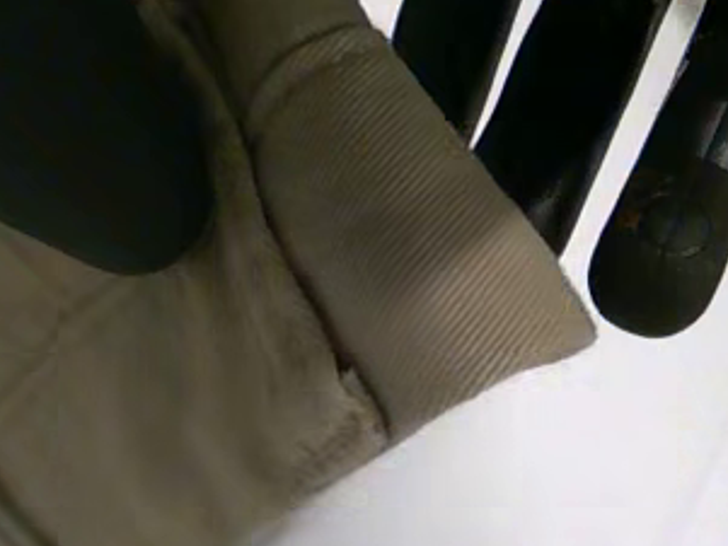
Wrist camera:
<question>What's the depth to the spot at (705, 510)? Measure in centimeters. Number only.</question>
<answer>40.0</answer>
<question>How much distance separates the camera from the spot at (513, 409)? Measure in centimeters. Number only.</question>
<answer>33.7</answer>
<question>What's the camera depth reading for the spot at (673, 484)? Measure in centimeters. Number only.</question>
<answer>39.1</answer>
